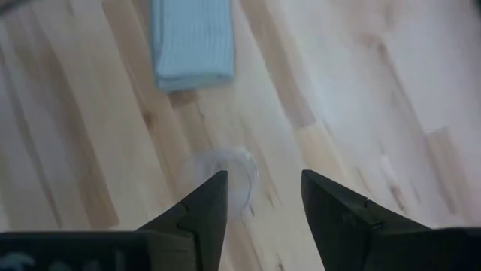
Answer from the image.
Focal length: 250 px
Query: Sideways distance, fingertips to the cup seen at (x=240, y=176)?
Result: 1.1 cm to the left
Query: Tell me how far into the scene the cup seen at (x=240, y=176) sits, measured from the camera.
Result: about 30.6 cm
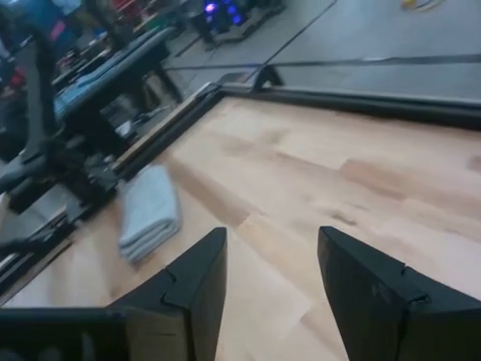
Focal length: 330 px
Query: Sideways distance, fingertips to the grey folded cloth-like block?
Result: 15.6 cm to the left
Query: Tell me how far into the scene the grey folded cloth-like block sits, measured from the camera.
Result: about 50.7 cm
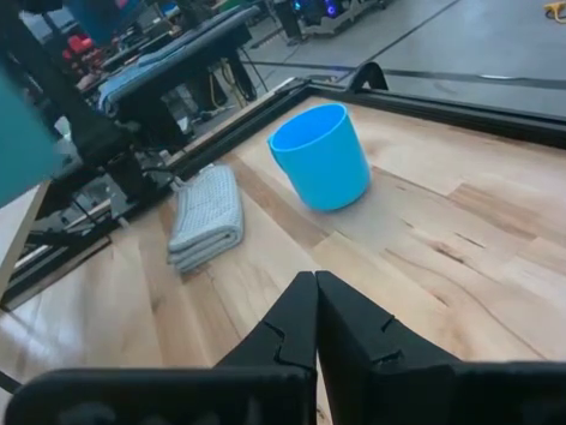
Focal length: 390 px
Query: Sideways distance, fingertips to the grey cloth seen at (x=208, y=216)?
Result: 9.9 cm to the left
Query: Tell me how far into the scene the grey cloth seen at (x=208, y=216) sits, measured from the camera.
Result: about 51.6 cm
